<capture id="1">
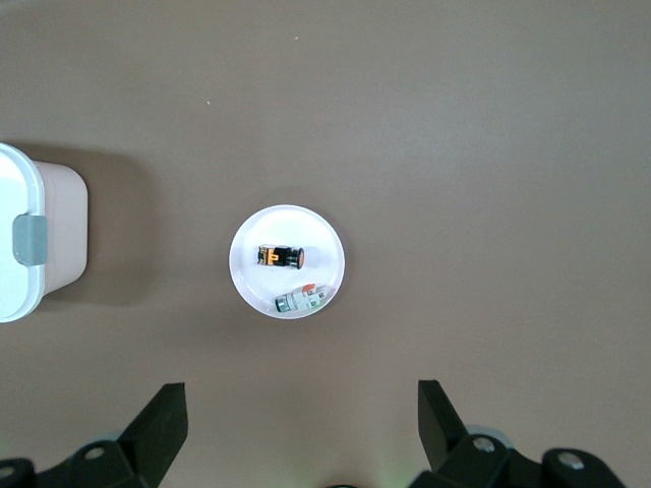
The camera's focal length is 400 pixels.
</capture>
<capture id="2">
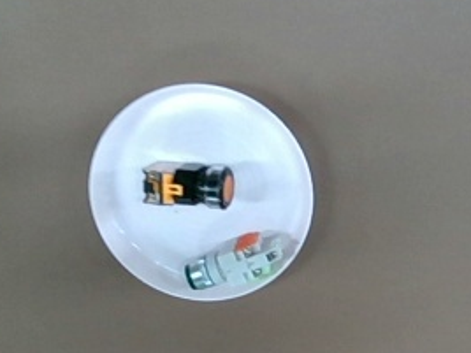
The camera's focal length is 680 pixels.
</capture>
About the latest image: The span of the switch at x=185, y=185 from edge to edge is 3.5cm.
